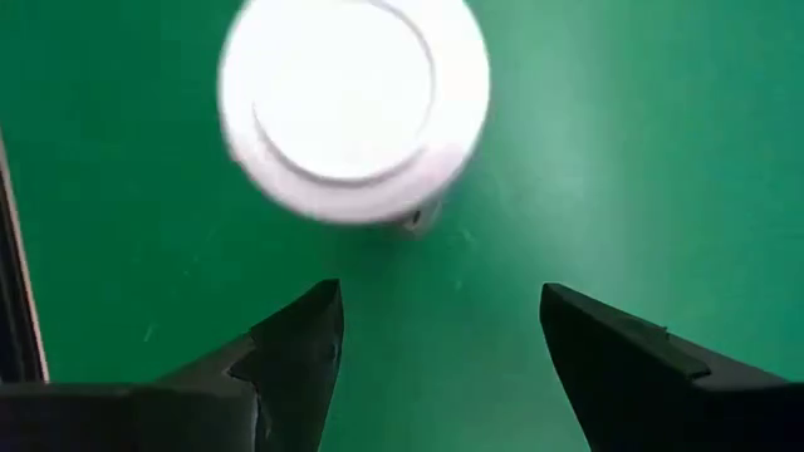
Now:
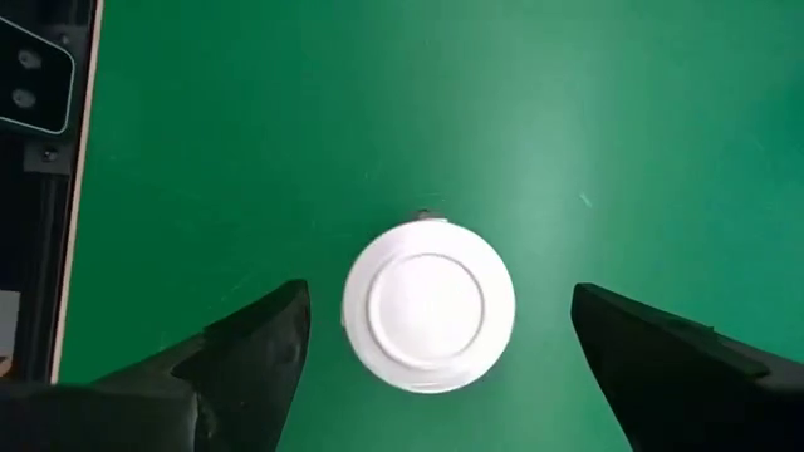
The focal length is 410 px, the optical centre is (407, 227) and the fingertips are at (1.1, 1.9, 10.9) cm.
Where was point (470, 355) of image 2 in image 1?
[429, 136]
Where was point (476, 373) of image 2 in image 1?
[446, 165]
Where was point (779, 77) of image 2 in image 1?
out of view
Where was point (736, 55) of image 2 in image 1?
out of view
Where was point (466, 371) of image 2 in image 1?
[431, 163]
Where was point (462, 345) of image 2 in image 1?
[416, 130]
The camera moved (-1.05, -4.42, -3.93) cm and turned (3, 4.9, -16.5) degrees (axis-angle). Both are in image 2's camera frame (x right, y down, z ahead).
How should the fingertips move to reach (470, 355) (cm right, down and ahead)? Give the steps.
Match in image 1: (429, 136)
Lens distortion: small
Without the rotation = (429, 136) rotated by (-3, -4.9, 16.5) degrees = (416, 163)
Parallax in y = 163 - 355 = -192 px
Pixels from centre = 163 - 227 = -64 px
Depth = (focal length × move down - pixels from centre × move ahead) / parallax = (410 × (-4.42) - (-64) × (-3.93)) / (-192) = (-1812.2 - 251.52) / (-192) = -2063.72 / (-192) = 10.7 cm
Right of the camera = (x - centre x) × depth / focal length = (470 - 407) × 10.7 / 410 = 1.6 cm
Down from the camera = (y - centre y) × depth / focal length = (355 - 227) × 10.7 / 410 = 3.3 cm
Offset = (right, down, depth) - fingertips = (1.6, 3.3, 10.7) - (1.1, 1.9, 10.9) = (0.5, 1.4, -0.2) cm
Is that point where the fingertips would close? maybe
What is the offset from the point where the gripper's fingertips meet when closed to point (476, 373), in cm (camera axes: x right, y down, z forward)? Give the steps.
Match in image 1: (446, 165)
Lens distortion: small
Without the rotation = (446, 165) rotated by (-3, -4.9, 16.5) degrees = (424, 195)
Parallax in y = 195 - 373 = -178 px
Pixels from centre = 195 - 227 = -32 px
Depth = (focal length × move down - pixels from centre × move ahead) / parallax = (410 × (-4.42) - (-32) × (-3.93)) / (-178) = (-1812.2 - 125.76) / (-178) = -1937.96 / (-178) = 10.9 cm
Right of the camera = (x - centre x) × depth / focal length = (476 - 407) × 10.9 / 410 = 1.8 cm
Down from the camera = (y - centre y) × depth / focal length = (373 - 227) × 10.9 / 410 = 3.9 cm
Offset = (right, down, depth) - fingertips = (1.8, 3.9, 10.9) - (1.1, 1.9, 10.9) = (0.7, 2.0, 0.0) cm
Is that point where the fingertips would close? no
